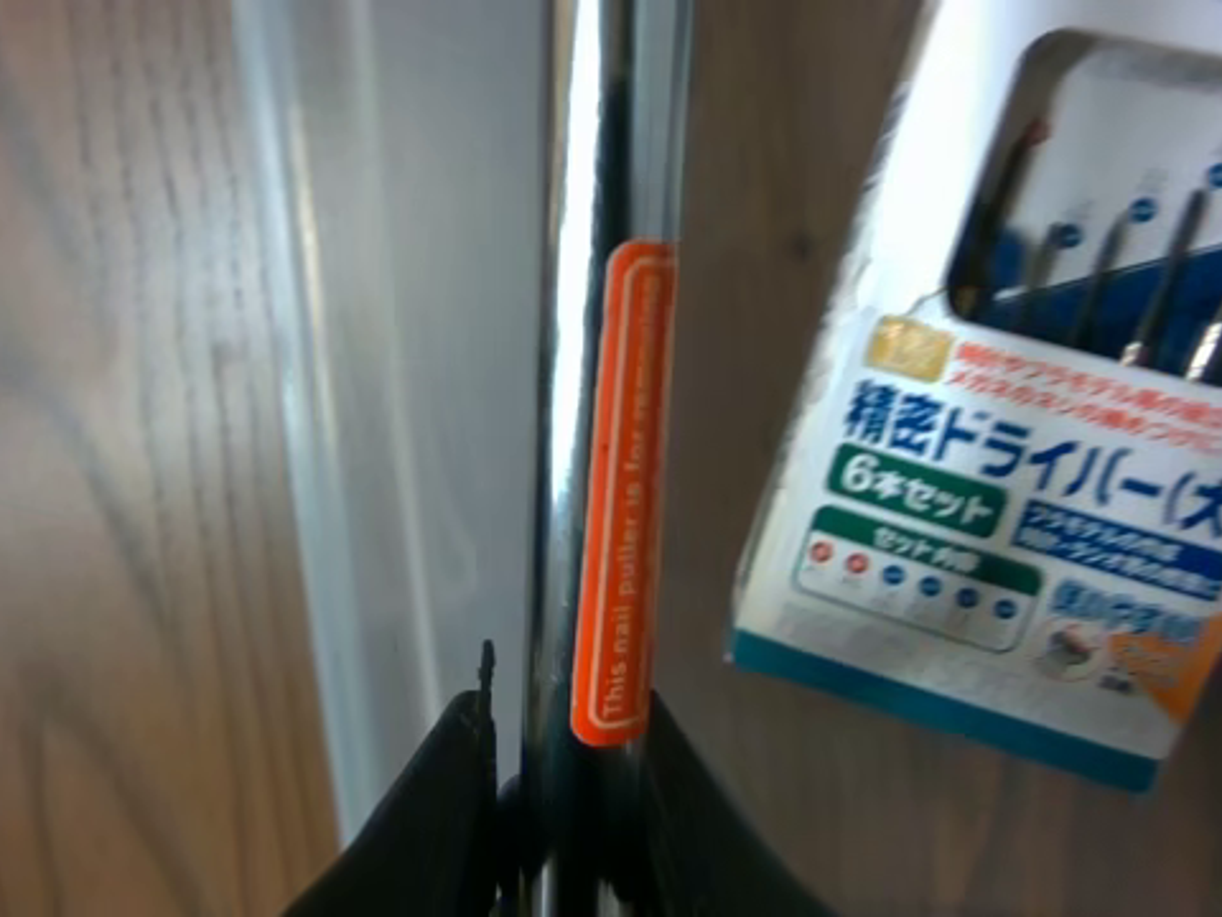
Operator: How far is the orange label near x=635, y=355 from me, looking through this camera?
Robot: Around 0.069 meters
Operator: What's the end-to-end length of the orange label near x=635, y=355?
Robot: Around 0.043 meters
